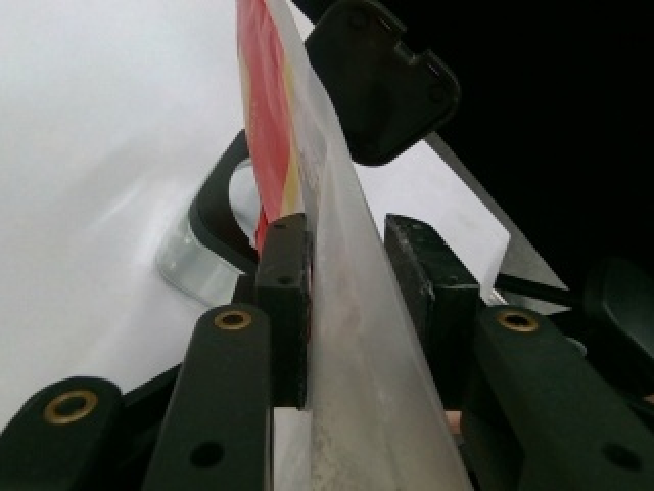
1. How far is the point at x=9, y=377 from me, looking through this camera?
Estimated at 201 millimetres.
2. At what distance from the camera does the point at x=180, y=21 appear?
The depth is 327 millimetres.
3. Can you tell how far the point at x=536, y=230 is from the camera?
The camera is 1229 millimetres from the point at x=536, y=230.
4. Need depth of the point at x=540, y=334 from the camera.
It's 74 millimetres away.
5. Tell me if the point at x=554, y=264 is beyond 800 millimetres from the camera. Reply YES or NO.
YES
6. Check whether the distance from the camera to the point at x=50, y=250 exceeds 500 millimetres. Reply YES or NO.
NO
